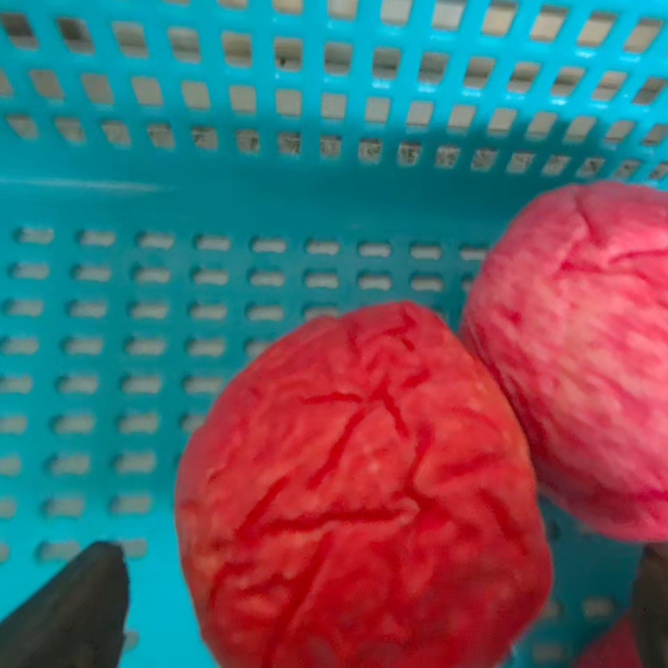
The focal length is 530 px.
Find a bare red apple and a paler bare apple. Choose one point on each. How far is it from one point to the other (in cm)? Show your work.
Bare red apple: pixel (364, 519), depth ≈ 7.8 cm
Paler bare apple: pixel (649, 364), depth ≈ 9.0 cm
Gap across the image ≈ 5.2 cm
Depth gap = 9.0 - 7.8 = 1.2 cm
Total distance = sqrt(gap across the image^2 + depth gap^2) = sqrt(5.2^2 + 1.2^2) = 5.3 cm
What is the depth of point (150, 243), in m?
0.145
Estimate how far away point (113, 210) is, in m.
0.144
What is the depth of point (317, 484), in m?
0.080
